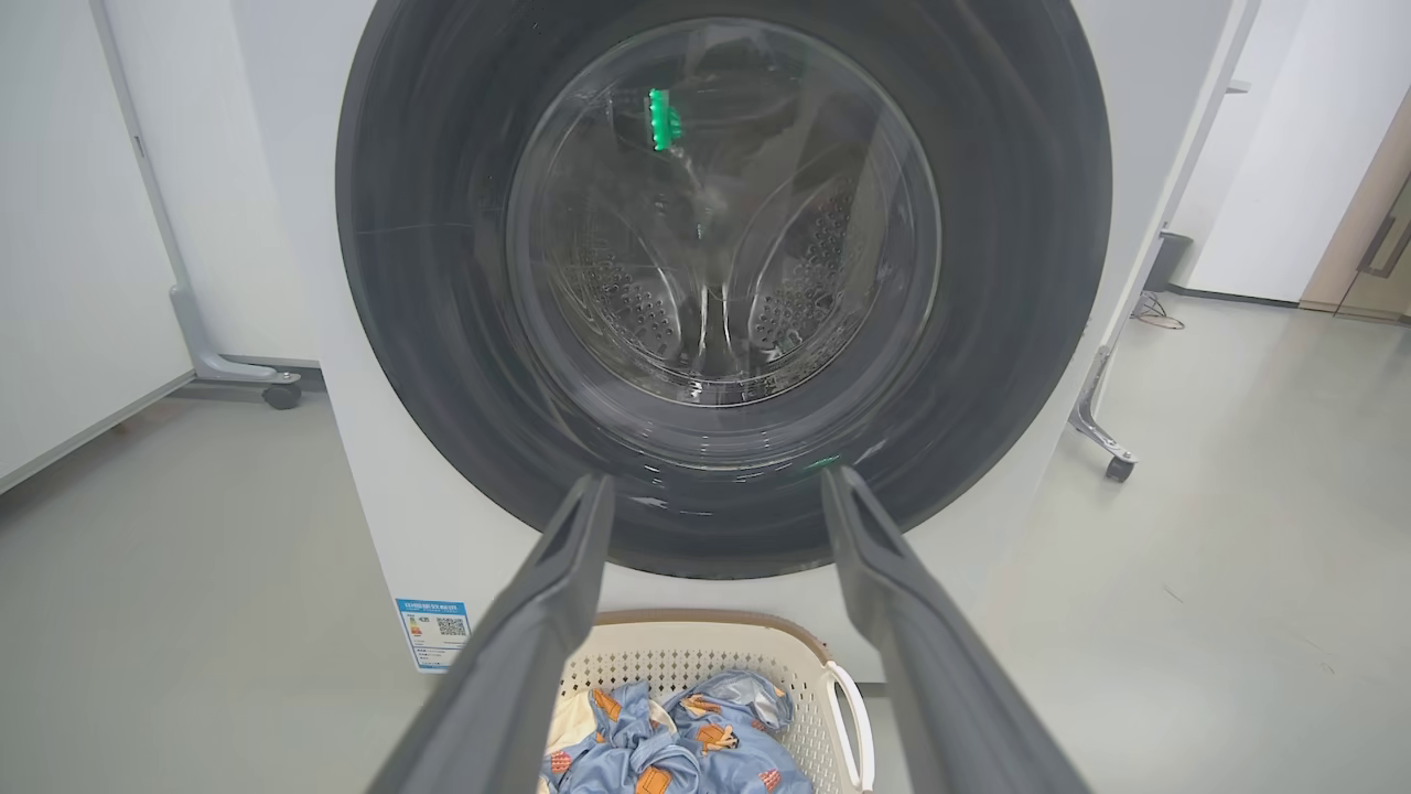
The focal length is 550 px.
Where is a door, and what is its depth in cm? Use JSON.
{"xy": [442, 332], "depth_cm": 37.6}
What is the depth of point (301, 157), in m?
0.323
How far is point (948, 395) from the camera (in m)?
0.391
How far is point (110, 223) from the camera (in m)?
0.767
